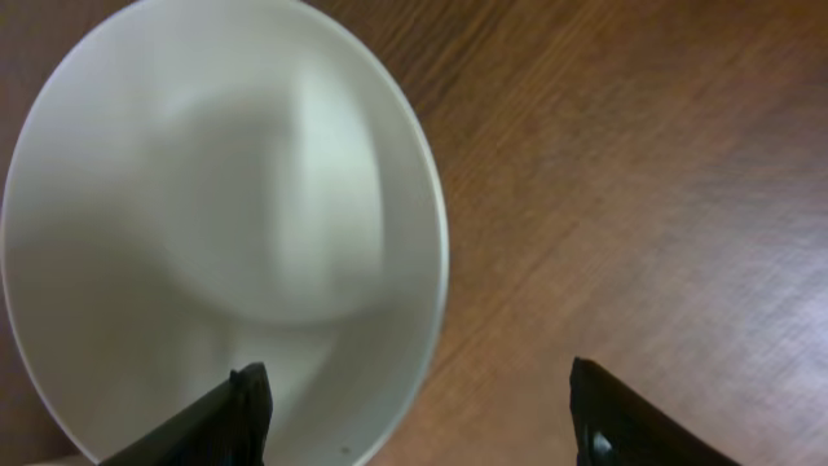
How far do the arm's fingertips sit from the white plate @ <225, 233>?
157 millimeters
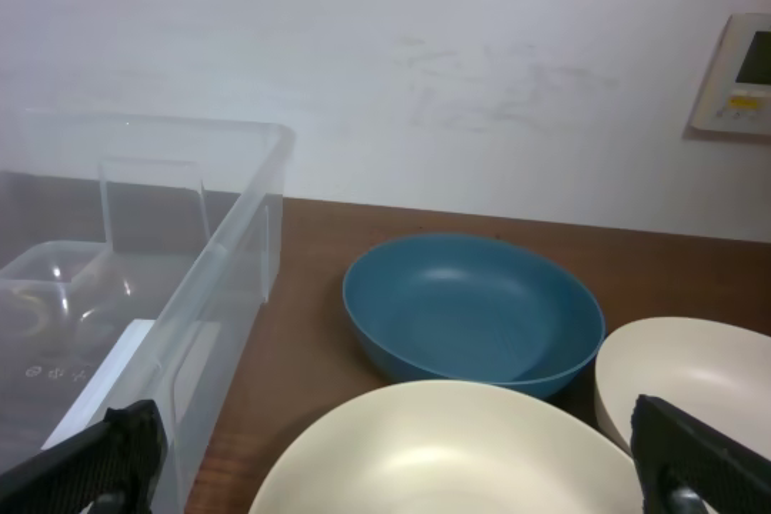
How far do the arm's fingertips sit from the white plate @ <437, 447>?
206 millimeters
